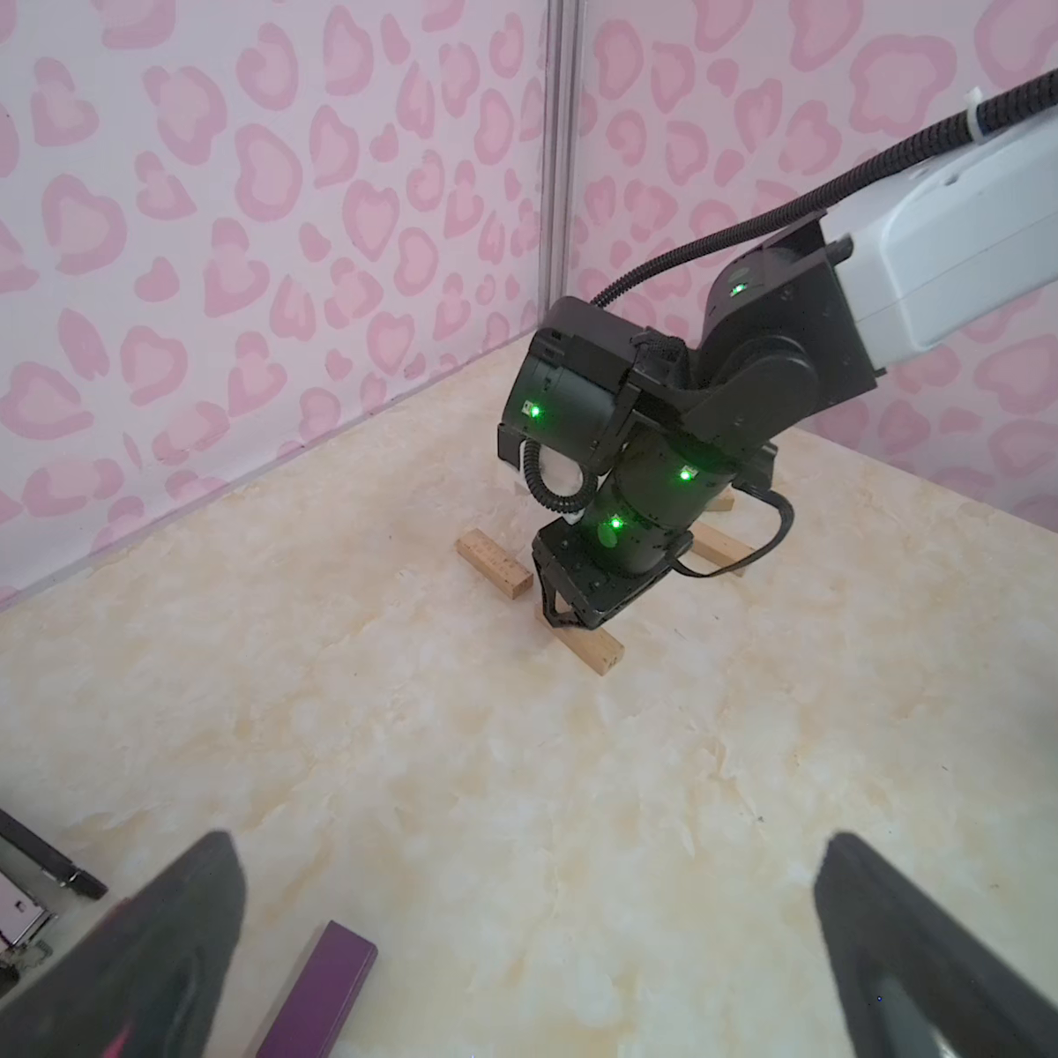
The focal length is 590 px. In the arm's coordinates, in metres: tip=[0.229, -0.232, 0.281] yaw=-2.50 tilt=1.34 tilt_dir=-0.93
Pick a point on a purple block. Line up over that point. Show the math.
Purple block: pixel (314, 1011)
Spot straight below the gripper: below the picture
Gap right in the picture ≈ -0.103 m
Gap up in the picture ≈ 0.038 m
Picture right, in the arm's axes = (cos(yaw), sin(yaw)) = (cos(-2.50), sin(-2.50)) = (-0.801, -0.598)
Picture up, in the arm's axes = (-sin(yaw), cos(yaw)) = (0.598, -0.801)
Move = gap right * picture right + gap up * picture up = -0.103 * (-0.801, -0.598) + 0.038 * (0.598, -0.801) = (0.105, 0.031) m
Target = tip + move = (0.229, -0.232) + (0.105, 0.031) = (0.334, -0.201) m
Length of the move = sqrt(0.105^2 + 0.031^2) = 0.109 m
Already lined up (within 0.02 m)? 0.109 >= 0.02, so no
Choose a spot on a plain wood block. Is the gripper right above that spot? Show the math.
Plain wood block: pixel (479, 548)
Spot straight below the gripper: below the picture
Gap right in the picture ≈ -0.042 m
Gap up in the picture ≈ 0.352 m
Picture right, in the arm's axes = (cos(yaw), sin(yaw)) = (cos(-2.50), sin(-2.50)) = (-0.801, -0.598)
Picture up, in the arm's axes = (-sin(yaw), cos(yaw)) = (0.598, -0.801)
Move = gap right * picture right + gap up * picture up = -0.042 * (-0.801, -0.598) + 0.352 * (0.598, -0.801) = (0.244, -0.257) m
Target = tip + move = (0.229, -0.232) + (0.244, -0.257) = (0.473, -0.489) m
Length of the move = sqrt(0.244^2 + (-0.257)^2) = 0.354 m
Lined up (within 0.02 m)? 0.354 >= 0.02, so no
